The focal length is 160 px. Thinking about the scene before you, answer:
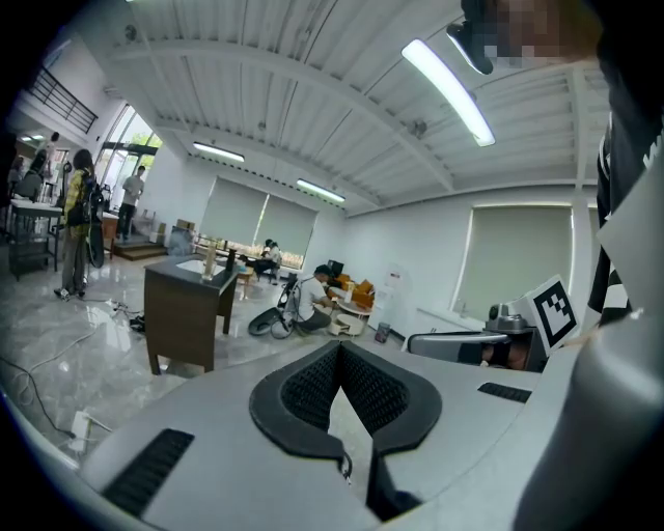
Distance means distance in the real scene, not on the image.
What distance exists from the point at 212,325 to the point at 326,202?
16.319ft

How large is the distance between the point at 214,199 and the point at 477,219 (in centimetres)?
626.5

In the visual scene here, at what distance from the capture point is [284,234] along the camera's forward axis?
15.840 ft

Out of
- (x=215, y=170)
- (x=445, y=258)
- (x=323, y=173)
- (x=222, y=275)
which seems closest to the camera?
(x=222, y=275)

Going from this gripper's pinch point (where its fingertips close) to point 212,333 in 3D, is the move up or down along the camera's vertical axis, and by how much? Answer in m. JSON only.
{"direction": "down", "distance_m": 0.352}

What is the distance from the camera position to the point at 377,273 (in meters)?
3.596

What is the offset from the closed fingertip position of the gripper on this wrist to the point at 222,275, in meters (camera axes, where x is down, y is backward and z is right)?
(0.030, -0.823, -0.796)

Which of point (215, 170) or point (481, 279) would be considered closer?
point (481, 279)

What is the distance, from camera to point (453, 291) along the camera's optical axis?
2060 millimetres

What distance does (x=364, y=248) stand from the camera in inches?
166.13

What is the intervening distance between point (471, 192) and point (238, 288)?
15.155ft

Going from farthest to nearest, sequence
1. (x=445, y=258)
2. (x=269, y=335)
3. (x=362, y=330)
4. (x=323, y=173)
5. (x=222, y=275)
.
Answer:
1. (x=323, y=173)
2. (x=362, y=330)
3. (x=445, y=258)
4. (x=269, y=335)
5. (x=222, y=275)

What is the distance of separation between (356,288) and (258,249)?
324.4 cm

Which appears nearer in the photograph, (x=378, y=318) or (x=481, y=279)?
(x=481, y=279)

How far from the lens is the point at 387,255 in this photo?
3.447m

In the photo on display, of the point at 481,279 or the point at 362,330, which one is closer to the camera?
the point at 481,279

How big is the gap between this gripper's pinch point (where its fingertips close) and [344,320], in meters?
2.456

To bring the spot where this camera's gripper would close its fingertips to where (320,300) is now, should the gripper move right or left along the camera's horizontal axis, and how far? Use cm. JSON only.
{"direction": "left", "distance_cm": 20.8}

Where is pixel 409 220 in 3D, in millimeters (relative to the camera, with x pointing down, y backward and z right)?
(-919, -3112, 1538)

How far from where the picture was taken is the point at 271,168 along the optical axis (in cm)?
351.7

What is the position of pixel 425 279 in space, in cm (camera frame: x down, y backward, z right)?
(28.6, -252.5, 155.3)

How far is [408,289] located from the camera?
2.789 m

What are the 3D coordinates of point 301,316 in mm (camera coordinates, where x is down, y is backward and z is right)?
(641, -1786, -428)

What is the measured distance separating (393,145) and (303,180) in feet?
6.463

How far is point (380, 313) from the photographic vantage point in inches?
112.40

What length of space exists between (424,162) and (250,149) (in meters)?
3.066

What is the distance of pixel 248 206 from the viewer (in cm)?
425.9
